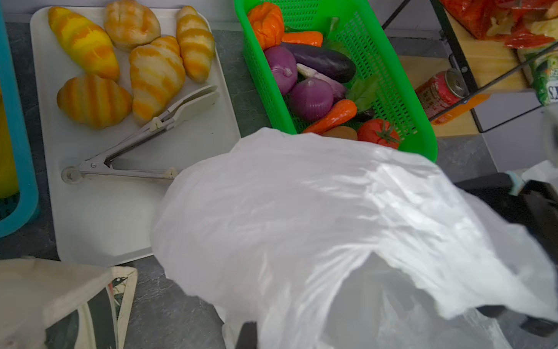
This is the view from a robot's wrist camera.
[request] Judging by depth only, is the vegetables at [311, 98] nearer to the viewer than the spot at pixel [164, 124]? Return a boolean.
[reply] false
[request] Next, the distance between the vegetables at [311, 98] and the spot at pixel [141, 232].
[reply] 324 millimeters
[request] Quick check: how far is the spot at pixel [104, 265] from the spot at pixel [402, 80]?
[reply] 538 millimeters
[request] Distance of the spot at pixel [27, 240] from the lens?
[reply] 287 millimeters
